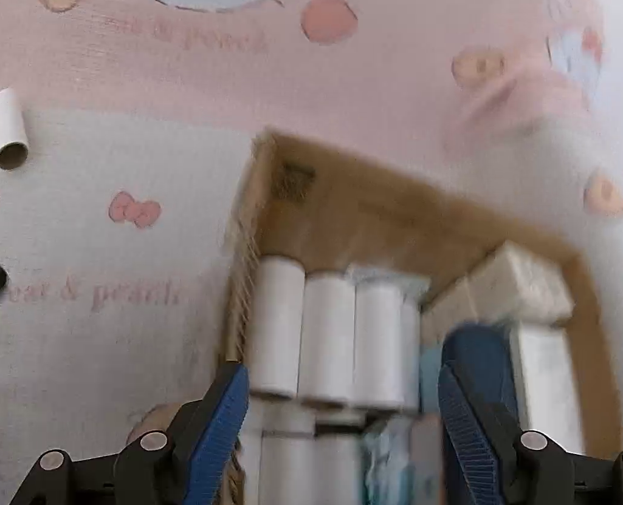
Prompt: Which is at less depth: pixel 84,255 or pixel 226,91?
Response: pixel 84,255

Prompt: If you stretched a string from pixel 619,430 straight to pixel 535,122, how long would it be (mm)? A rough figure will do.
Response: 303

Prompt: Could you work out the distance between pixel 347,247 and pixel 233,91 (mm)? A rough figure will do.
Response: 288

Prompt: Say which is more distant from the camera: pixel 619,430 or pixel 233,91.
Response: pixel 233,91

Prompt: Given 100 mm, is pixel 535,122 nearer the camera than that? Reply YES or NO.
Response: NO

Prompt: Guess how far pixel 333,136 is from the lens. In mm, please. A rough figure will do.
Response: 425

